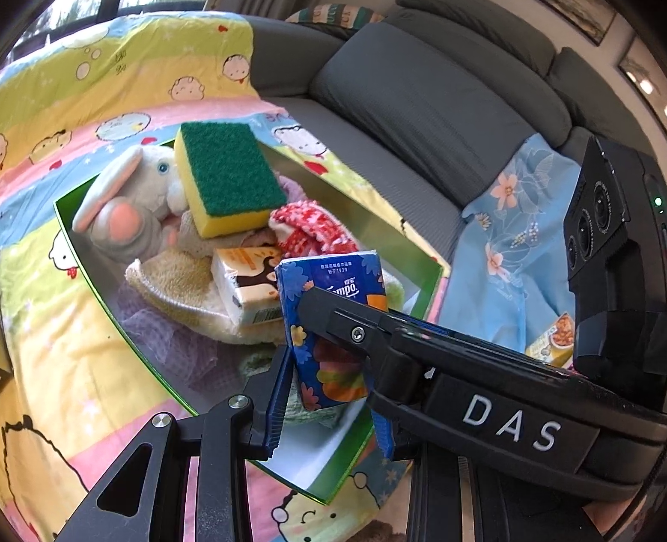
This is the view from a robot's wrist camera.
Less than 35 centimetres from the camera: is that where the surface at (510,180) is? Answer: No
